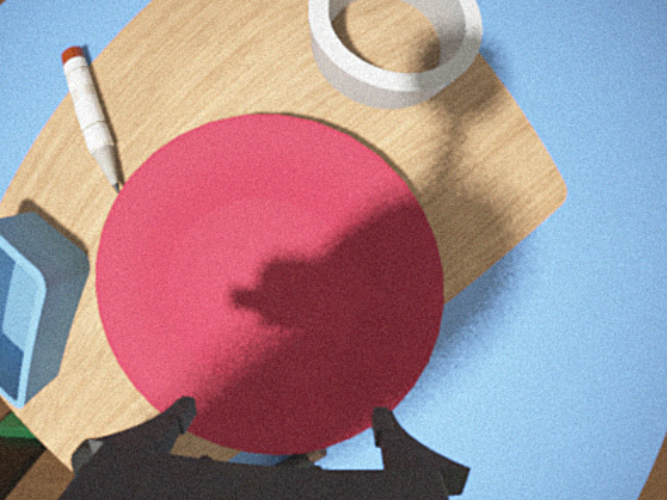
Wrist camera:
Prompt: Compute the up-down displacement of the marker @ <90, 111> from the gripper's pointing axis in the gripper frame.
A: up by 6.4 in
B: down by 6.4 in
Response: A

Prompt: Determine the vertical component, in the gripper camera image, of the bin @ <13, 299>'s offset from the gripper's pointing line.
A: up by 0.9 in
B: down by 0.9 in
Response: A

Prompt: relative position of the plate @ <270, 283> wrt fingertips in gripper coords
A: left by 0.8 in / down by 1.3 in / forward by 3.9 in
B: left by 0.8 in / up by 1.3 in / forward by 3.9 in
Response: B

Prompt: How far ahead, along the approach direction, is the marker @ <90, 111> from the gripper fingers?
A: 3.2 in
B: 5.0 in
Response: A

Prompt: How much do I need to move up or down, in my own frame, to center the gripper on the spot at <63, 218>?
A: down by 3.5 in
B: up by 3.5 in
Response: B

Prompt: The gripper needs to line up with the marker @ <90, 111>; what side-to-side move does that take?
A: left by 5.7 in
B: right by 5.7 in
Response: A

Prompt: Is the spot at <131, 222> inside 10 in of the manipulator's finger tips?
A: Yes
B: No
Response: A

